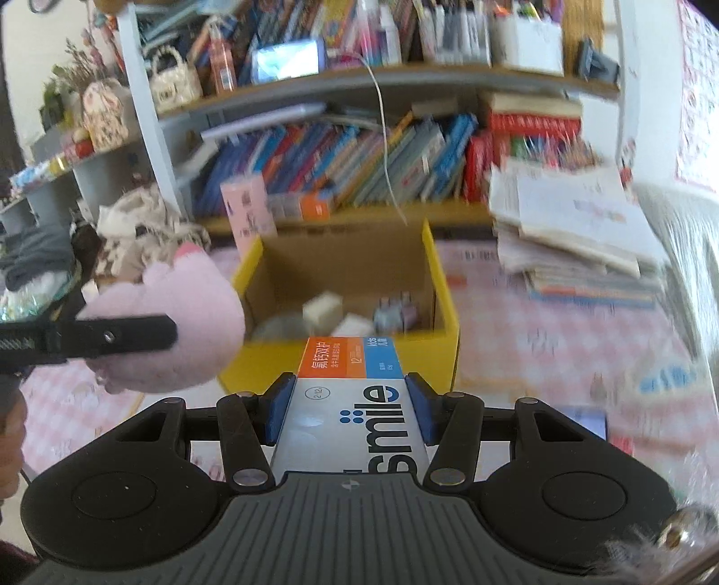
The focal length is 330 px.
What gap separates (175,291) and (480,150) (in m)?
0.613

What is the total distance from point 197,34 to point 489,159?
0.650 metres

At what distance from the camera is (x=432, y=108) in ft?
1.937

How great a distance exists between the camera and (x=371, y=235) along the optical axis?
1.477ft

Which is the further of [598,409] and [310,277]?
[310,277]

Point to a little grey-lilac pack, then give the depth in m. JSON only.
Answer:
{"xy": [396, 312], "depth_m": 0.416}

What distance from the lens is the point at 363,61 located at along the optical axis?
1.569ft

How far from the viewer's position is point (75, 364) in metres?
0.465

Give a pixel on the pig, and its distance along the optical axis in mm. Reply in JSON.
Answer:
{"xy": [179, 315], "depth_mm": 167}

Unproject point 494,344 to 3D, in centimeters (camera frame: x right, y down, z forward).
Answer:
(19.2, 5.8, 40.6)

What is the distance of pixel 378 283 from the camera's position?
0.499 meters

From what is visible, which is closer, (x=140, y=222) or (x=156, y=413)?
(x=156, y=413)

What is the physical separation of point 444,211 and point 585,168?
314 mm

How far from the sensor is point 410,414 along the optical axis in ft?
0.367

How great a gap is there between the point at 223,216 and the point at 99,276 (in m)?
0.345

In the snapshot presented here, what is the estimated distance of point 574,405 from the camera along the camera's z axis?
31.0 centimetres

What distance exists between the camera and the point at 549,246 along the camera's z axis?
1.448ft

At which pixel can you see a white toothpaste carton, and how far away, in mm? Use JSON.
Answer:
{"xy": [351, 404], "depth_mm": 120}

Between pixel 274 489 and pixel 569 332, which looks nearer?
pixel 274 489

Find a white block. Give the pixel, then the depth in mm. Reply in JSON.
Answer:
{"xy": [321, 311], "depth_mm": 427}

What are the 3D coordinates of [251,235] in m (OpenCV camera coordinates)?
(-0.177, -0.119, 0.600)
